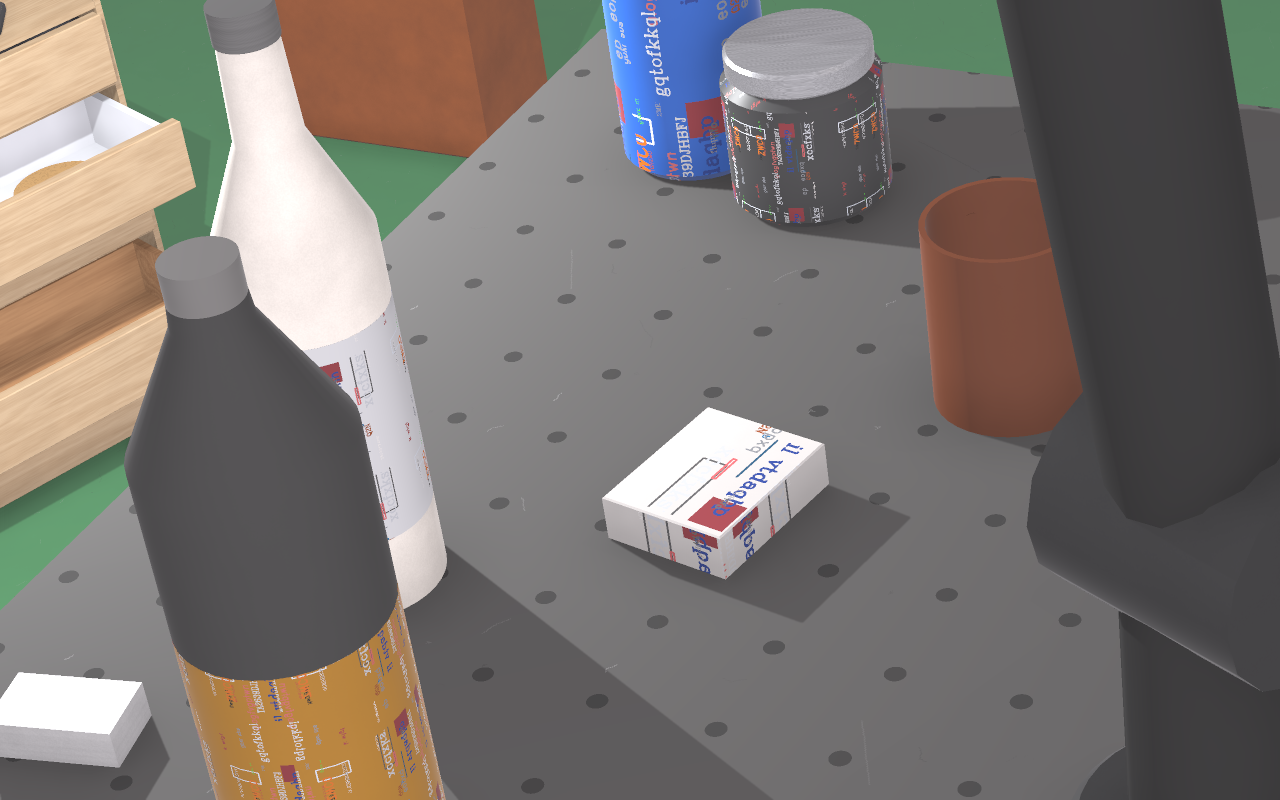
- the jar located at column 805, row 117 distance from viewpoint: 1.56 metres.
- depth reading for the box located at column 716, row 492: 1.37 metres.
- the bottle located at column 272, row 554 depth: 1.05 metres.
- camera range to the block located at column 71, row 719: 1.30 metres.
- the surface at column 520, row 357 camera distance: 1.53 metres.
